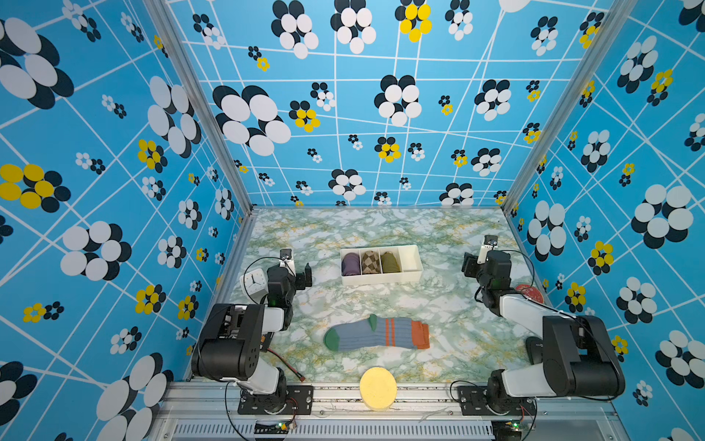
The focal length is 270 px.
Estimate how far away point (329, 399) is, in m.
0.768
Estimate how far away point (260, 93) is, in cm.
88.7
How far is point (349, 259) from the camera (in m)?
1.002
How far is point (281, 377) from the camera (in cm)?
68.2
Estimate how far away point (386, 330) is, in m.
0.864
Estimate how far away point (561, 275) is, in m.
0.930
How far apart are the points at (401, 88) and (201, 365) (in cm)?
90.2
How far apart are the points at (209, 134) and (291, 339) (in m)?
0.756
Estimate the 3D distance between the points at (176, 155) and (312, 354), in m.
0.721
